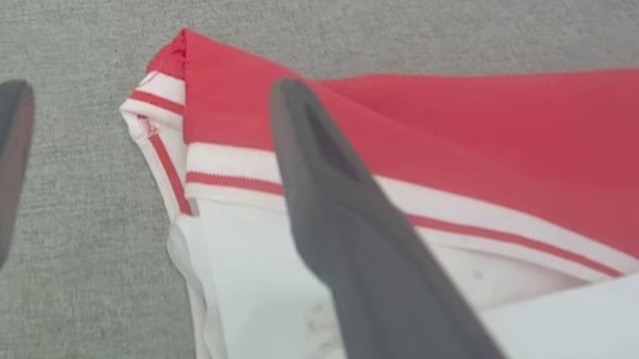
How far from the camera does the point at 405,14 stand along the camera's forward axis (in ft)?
0.87

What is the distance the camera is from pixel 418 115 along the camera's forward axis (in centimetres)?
23.8

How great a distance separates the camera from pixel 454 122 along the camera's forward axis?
241mm

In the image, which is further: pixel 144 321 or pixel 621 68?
pixel 621 68

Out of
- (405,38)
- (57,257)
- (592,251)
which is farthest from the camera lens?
(405,38)

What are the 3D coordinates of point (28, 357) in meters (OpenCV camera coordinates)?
(-0.087, 0.055, 0.181)

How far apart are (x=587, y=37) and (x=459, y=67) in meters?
0.06

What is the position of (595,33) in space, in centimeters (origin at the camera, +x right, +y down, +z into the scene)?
(11.7, -6.4, 28.0)

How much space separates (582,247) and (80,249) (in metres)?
0.16

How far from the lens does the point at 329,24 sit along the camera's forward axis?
0.838 feet

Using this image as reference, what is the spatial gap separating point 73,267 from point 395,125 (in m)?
0.12

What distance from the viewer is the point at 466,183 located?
0.22 meters

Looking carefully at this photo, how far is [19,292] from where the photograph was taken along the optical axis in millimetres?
186

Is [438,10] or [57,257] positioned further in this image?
[438,10]

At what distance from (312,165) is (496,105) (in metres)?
0.18

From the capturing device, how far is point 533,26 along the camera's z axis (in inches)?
10.85

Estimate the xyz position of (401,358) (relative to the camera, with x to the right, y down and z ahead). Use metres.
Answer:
(0.008, 0.018, 0.071)

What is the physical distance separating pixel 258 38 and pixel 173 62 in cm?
4.3

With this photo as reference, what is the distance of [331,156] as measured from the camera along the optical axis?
89mm

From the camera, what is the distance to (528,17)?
0.28m

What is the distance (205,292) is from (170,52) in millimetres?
91

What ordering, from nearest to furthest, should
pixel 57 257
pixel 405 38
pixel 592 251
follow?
pixel 57 257 → pixel 592 251 → pixel 405 38

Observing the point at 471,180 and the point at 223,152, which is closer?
the point at 223,152
